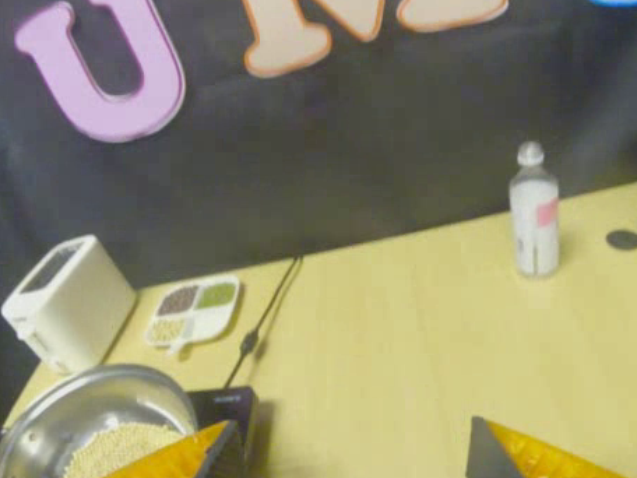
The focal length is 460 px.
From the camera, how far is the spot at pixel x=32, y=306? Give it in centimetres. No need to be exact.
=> 58 cm
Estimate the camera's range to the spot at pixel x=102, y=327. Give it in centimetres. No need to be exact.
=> 69 cm
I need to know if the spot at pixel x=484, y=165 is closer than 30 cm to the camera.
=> No
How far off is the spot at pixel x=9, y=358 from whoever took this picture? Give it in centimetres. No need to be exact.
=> 85 cm
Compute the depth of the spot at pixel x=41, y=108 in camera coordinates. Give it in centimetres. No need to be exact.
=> 60 cm
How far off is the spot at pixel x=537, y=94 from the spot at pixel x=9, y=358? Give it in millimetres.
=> 1223 mm
